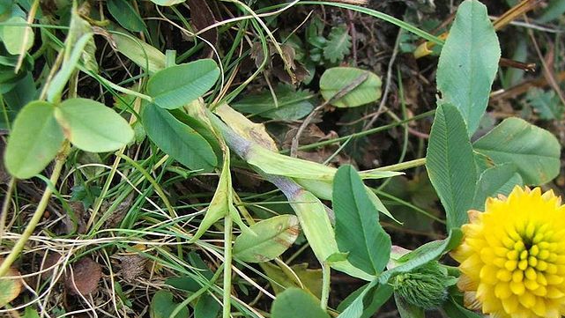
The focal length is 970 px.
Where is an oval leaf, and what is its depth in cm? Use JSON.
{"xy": [469, 62], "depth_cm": 13.9}
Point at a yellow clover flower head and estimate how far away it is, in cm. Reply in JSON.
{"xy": [525, 260], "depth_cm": 11.9}
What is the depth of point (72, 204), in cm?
13.8
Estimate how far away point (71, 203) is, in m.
0.138
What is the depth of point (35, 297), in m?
0.135
